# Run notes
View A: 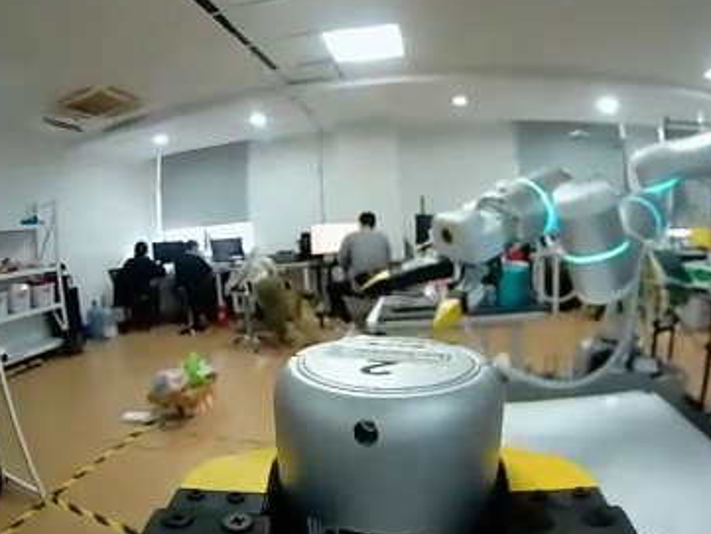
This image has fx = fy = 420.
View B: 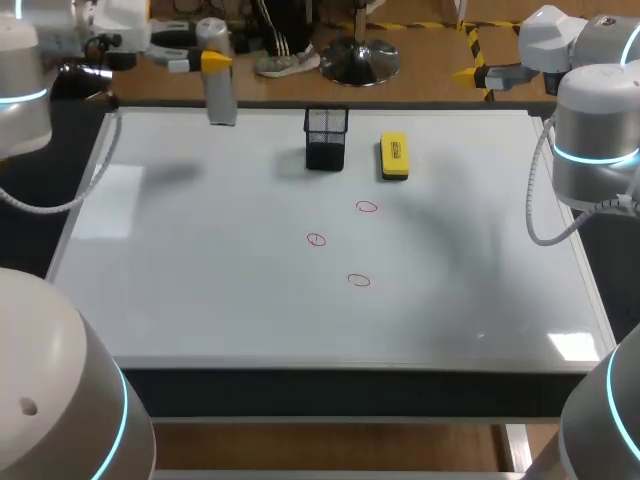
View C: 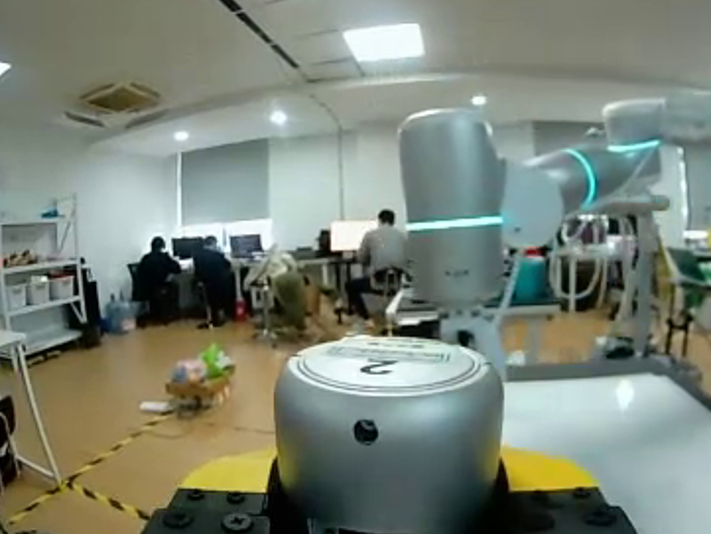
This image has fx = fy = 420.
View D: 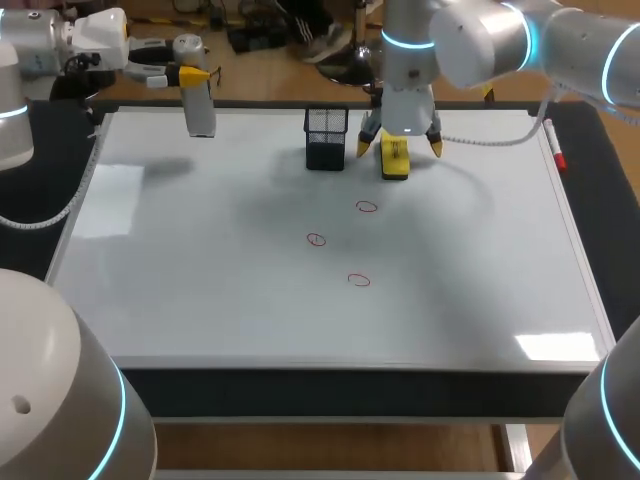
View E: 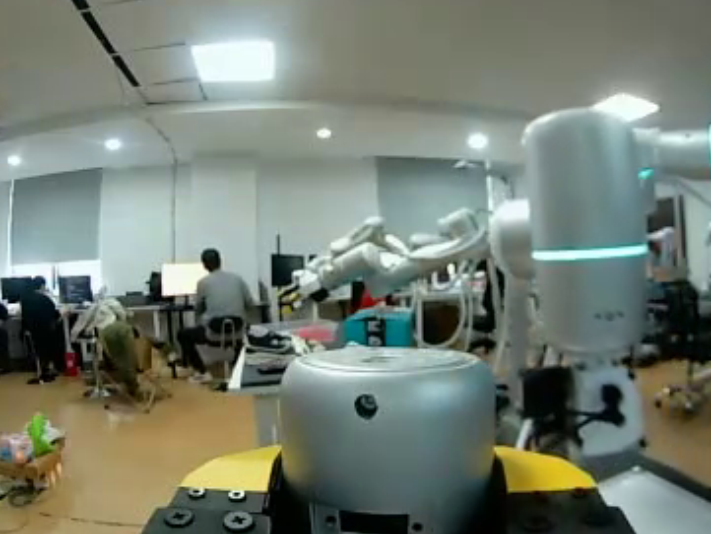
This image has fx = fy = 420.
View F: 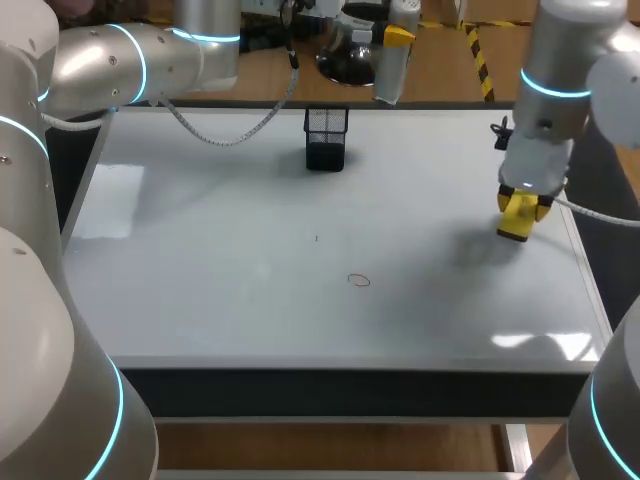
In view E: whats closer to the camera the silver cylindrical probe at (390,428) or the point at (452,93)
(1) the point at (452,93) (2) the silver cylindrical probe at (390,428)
2
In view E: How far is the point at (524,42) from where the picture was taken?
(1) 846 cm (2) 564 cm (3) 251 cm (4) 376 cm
3
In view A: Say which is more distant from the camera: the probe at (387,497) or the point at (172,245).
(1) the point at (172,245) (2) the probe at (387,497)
1
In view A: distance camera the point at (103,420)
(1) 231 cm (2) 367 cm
1
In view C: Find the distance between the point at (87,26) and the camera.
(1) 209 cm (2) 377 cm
1
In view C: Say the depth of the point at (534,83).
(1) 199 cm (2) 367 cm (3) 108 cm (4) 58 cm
2
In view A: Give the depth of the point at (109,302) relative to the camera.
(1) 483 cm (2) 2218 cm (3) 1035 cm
1
